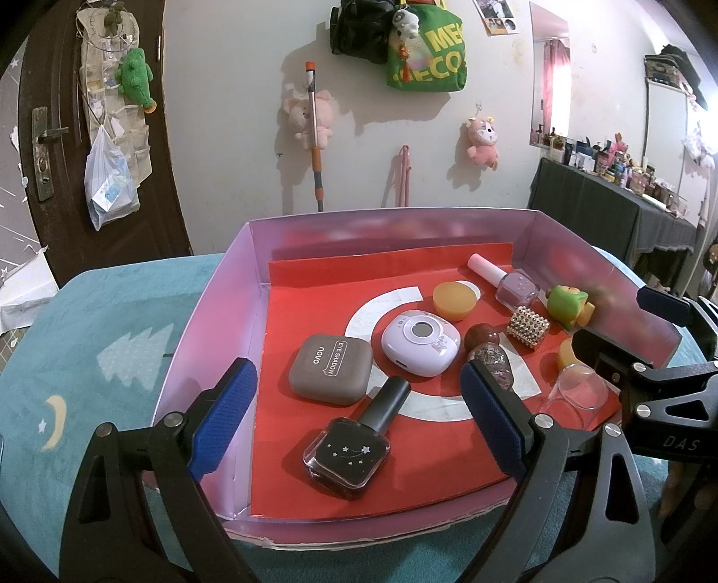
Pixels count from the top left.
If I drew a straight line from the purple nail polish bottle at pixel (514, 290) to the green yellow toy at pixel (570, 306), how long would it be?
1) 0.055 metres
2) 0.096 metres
1) 0.055 metres
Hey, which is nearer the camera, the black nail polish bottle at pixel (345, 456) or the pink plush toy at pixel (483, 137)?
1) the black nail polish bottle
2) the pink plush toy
1) the black nail polish bottle
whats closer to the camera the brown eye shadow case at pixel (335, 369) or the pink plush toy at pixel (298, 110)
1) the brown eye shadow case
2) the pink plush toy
1) the brown eye shadow case
